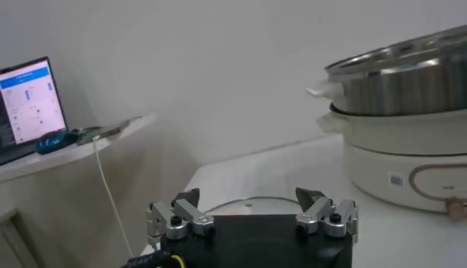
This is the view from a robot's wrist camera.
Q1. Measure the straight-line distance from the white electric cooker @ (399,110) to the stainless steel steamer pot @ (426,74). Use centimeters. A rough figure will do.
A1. Approximately 5 cm

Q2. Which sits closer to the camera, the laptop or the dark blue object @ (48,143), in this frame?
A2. The dark blue object

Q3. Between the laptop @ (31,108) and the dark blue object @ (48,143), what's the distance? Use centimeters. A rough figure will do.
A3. Approximately 36 cm

